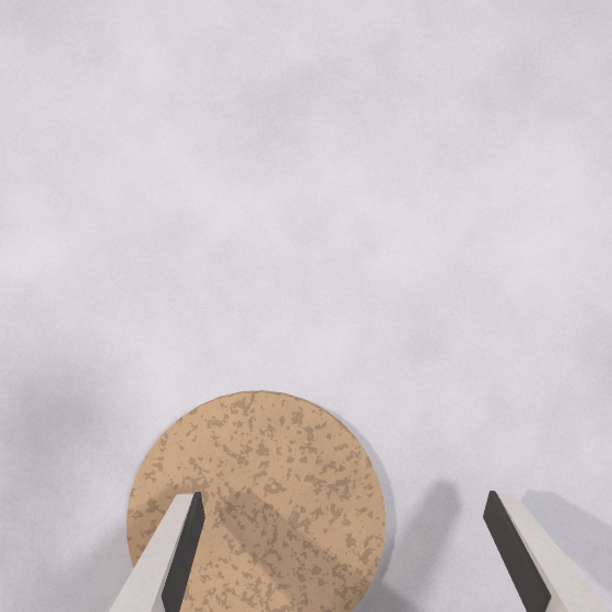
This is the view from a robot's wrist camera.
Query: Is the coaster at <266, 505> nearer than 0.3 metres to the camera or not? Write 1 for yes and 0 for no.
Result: 1
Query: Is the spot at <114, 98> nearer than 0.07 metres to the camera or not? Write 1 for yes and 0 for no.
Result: 0
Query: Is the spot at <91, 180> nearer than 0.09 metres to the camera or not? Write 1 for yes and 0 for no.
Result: 0
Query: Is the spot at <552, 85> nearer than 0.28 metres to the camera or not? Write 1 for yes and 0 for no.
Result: 1
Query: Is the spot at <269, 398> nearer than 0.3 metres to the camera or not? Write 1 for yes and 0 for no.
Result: 1
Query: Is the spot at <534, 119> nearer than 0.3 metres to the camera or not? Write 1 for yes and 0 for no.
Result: 1
